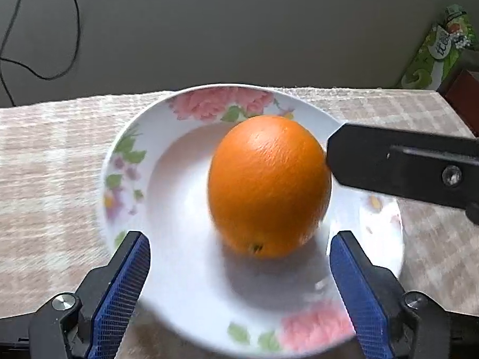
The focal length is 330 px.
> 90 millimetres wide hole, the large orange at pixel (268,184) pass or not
yes
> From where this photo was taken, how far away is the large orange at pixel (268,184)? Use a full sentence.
In camera coordinates, the large orange at pixel (268,184) has a depth of 14.1 centimetres.
